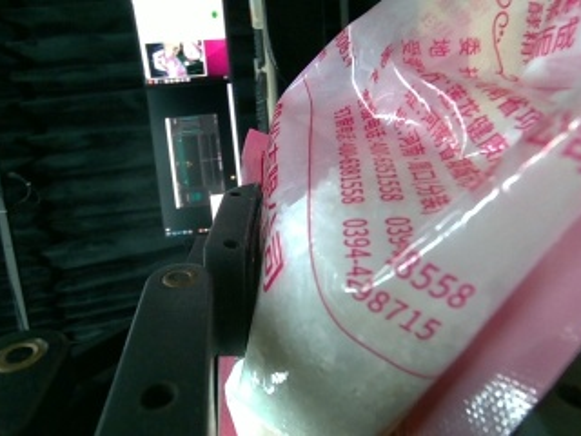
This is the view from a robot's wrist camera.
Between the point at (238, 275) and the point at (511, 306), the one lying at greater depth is the point at (238, 275).
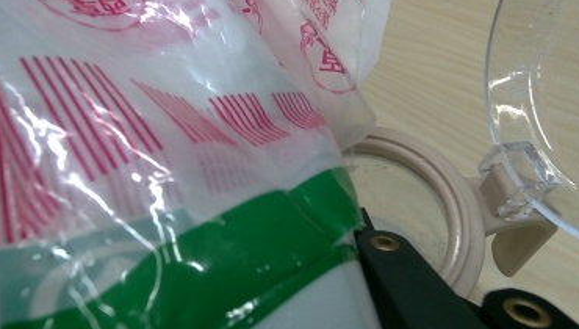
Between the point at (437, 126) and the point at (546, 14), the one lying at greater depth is the point at (437, 126).
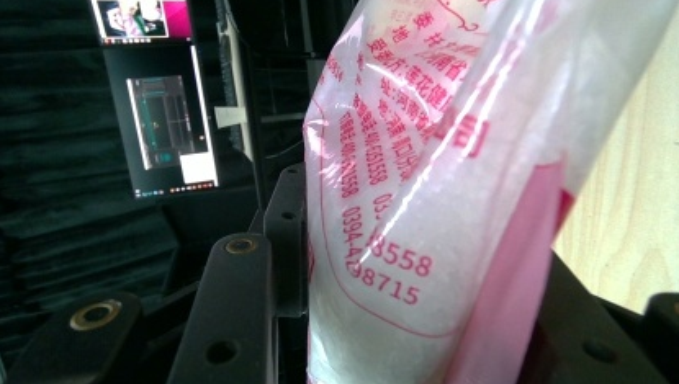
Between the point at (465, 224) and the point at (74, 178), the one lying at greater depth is the point at (74, 178).
